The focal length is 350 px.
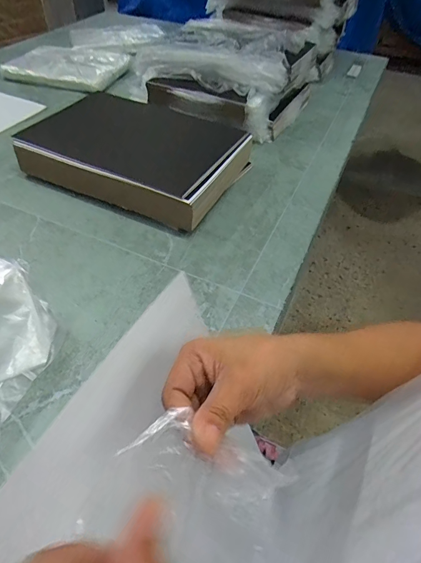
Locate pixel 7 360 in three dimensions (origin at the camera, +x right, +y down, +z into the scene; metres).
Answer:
(-0.235, 0.091, 0.406)

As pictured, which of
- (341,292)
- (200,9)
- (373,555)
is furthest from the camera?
(341,292)

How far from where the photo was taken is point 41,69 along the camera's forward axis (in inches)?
39.45

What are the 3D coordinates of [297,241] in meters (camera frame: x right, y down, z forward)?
(0.141, -0.065, 0.578)

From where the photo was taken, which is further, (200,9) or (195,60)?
(200,9)

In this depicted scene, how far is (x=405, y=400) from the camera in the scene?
0.253 meters

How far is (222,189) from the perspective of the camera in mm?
643

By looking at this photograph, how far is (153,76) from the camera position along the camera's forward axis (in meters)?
0.822

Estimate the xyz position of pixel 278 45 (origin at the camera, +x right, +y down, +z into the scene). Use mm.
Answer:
(141, -486, 719)

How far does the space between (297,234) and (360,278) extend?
129.8cm

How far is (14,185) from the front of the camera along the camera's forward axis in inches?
26.33

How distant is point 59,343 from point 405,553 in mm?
393

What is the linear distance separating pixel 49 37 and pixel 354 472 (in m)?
1.577

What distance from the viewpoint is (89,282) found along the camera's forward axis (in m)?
0.507

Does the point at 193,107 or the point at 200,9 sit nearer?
the point at 193,107

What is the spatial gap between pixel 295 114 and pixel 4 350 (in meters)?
0.814

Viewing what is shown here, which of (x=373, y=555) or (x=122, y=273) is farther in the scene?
(x=122, y=273)

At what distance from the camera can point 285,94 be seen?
0.760m

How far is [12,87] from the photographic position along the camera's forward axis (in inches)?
39.01

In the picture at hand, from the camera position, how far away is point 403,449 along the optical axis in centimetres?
23.0

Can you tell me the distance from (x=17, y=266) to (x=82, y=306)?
97 millimetres

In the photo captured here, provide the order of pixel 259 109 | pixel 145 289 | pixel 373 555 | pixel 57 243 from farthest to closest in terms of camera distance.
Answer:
pixel 259 109 → pixel 57 243 → pixel 145 289 → pixel 373 555

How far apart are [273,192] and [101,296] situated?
37.3 centimetres
